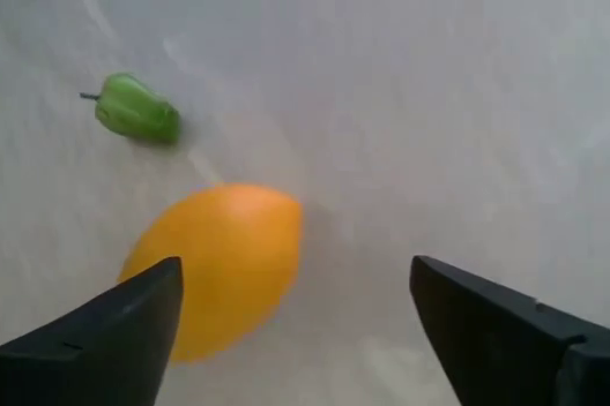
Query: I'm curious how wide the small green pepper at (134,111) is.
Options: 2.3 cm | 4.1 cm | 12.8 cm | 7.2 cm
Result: 2.3 cm
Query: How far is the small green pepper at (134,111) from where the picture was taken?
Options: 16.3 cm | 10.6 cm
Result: 16.3 cm
